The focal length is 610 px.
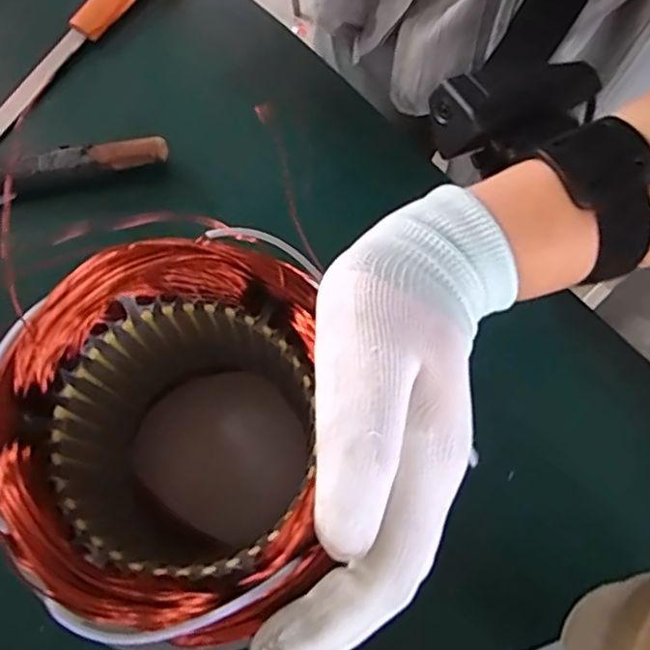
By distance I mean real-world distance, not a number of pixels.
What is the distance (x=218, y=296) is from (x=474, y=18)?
27.1 cm

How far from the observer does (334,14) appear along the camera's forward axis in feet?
1.471

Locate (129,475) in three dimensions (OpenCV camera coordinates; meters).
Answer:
(-0.112, 0.085, 0.342)

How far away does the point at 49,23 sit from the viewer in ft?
1.676

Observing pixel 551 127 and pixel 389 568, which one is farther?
pixel 551 127

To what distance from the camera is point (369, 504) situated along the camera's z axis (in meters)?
0.189

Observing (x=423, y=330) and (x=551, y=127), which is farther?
(x=551, y=127)

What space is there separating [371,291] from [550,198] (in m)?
0.081

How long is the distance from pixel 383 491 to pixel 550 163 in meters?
0.141

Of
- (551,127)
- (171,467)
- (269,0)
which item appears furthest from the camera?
(269,0)

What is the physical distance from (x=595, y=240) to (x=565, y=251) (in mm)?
13

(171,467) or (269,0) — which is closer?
(171,467)

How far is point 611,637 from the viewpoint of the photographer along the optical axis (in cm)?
29.6

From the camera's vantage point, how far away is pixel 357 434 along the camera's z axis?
0.619 ft

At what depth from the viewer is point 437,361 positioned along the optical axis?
199mm

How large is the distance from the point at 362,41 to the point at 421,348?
1.221ft

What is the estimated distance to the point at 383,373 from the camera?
0.193m

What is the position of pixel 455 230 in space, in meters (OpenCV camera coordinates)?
(0.049, -0.036, 0.233)

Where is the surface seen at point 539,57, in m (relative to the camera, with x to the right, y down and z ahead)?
(0.126, -0.158, 0.361)

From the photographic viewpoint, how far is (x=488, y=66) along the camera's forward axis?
1.241ft

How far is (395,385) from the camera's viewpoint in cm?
19.4

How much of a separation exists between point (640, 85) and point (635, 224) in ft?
0.659

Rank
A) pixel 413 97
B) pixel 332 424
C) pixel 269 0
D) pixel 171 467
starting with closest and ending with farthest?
pixel 332 424
pixel 171 467
pixel 413 97
pixel 269 0
